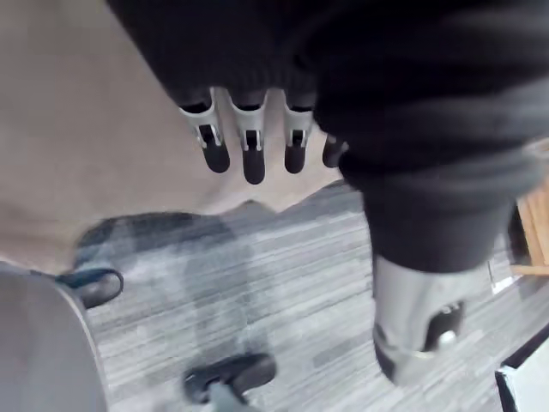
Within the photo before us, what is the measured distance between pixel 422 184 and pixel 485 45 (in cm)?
2.7

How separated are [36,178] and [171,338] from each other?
0.495 m

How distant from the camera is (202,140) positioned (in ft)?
0.344

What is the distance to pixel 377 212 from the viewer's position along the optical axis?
0.071m

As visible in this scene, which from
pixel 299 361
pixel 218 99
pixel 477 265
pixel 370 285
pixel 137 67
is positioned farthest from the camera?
pixel 370 285

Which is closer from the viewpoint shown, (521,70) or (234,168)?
(521,70)

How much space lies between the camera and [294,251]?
691 mm

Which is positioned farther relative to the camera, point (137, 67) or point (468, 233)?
point (137, 67)

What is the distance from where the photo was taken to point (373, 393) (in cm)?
72.3

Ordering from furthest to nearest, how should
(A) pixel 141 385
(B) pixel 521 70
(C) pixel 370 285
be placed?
(C) pixel 370 285 > (A) pixel 141 385 > (B) pixel 521 70

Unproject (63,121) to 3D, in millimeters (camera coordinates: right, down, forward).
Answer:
(-92, -39, 109)

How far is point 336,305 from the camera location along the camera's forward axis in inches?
28.29

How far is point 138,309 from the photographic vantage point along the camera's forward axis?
505 mm

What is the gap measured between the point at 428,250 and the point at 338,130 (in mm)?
39

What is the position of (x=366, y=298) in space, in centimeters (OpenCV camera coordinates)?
(25.2, 25.1, 77.1)

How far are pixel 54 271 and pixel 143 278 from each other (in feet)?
1.239

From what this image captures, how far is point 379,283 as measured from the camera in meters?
0.082

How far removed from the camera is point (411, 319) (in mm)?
78

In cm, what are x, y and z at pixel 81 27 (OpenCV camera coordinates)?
(-7.2, -6.6, 9.2)

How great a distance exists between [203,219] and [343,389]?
0.570 metres

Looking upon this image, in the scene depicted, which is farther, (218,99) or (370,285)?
(370,285)

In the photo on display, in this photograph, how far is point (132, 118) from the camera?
0.392ft

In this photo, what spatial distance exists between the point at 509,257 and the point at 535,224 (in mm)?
183
